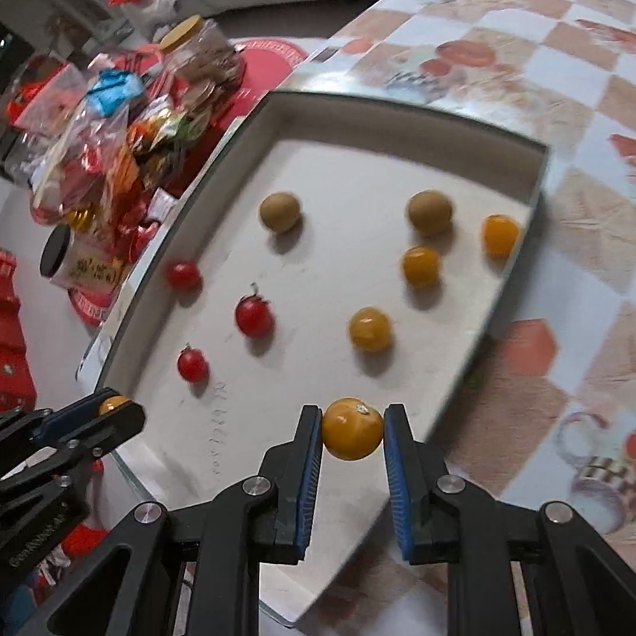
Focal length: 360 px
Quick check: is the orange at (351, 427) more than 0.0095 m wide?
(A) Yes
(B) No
(A)
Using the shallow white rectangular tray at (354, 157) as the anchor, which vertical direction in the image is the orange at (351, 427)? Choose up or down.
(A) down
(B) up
(A)
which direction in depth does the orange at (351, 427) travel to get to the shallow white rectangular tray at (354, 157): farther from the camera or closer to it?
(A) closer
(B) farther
(B)
